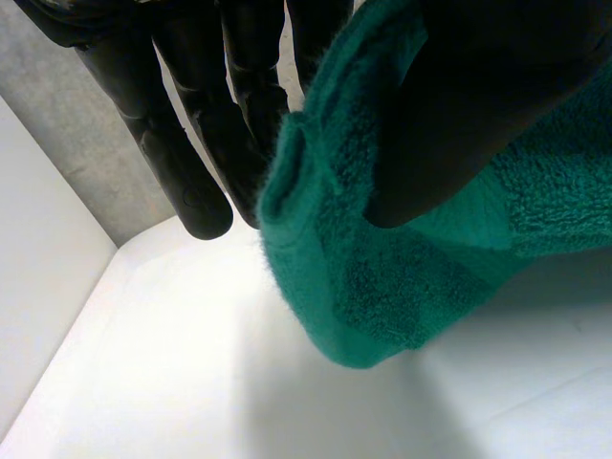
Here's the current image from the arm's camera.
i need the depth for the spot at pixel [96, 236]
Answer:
The distance between the camera and the spot at pixel [96, 236] comes out to 23.9 inches.
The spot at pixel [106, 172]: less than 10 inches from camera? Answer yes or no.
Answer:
No.
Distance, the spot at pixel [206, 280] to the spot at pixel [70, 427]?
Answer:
The distance separating the spot at pixel [206, 280] and the spot at pixel [70, 427] is roughly 7.2 inches.
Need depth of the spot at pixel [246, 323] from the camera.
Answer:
The distance from the camera to the spot at pixel [246, 323] is 13.6 inches.
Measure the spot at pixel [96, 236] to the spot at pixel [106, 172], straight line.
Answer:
The direct distance between the spot at pixel [96, 236] and the spot at pixel [106, 172] works out to 4.2 inches.
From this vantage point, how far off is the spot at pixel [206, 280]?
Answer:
The distance between the camera and the spot at pixel [206, 280] comes out to 17.0 inches.
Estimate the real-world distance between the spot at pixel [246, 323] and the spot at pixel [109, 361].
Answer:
The real-world distance between the spot at pixel [246, 323] and the spot at pixel [109, 361] is approximately 6.4 inches.
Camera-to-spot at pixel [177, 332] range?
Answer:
Measured from the camera, the spot at pixel [177, 332] is 14.9 inches away.
